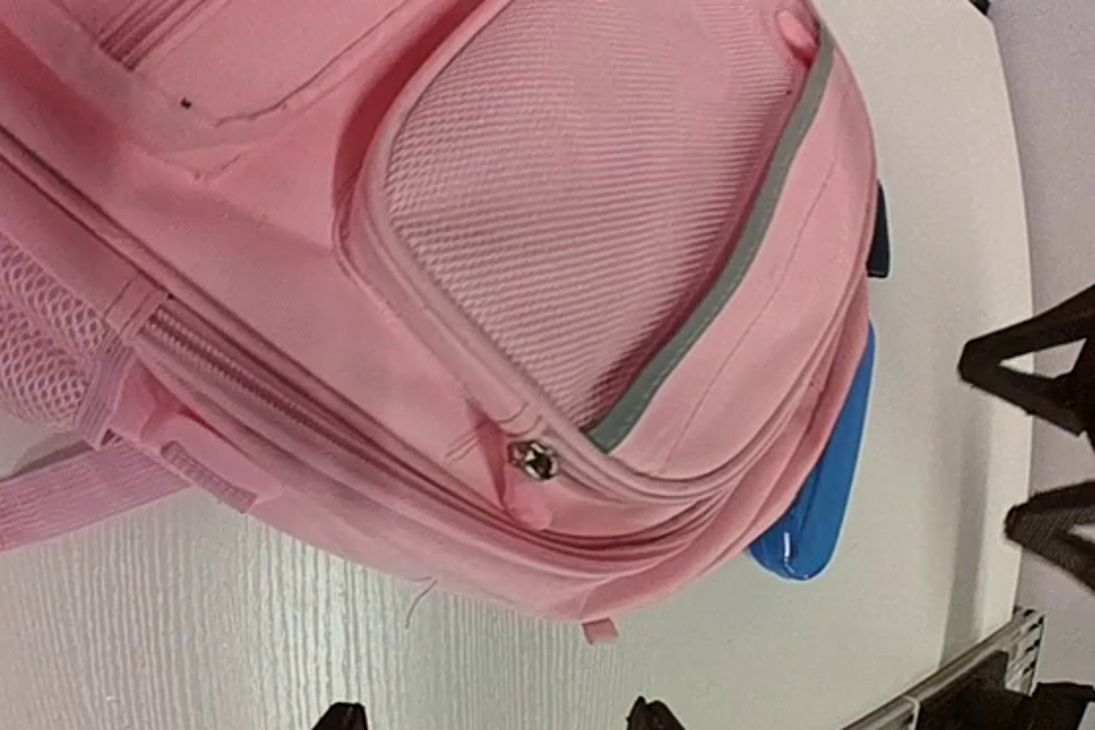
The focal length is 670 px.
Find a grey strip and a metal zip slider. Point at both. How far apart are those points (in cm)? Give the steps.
Grey strip: pixel (612, 429), depth ≈ 17.3 cm
Metal zip slider: pixel (533, 459), depth ≈ 16.8 cm
Difference across the image ≈ 2.2 cm
Depth difference = 17.3 - 16.8 = 0.5 cm
Straight-line distance = √(difference across the image² + depth difference²) = √(2.2² + 0.5²) = 2.3 cm
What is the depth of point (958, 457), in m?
0.486
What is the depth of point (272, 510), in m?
0.150
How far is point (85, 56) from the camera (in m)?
0.105
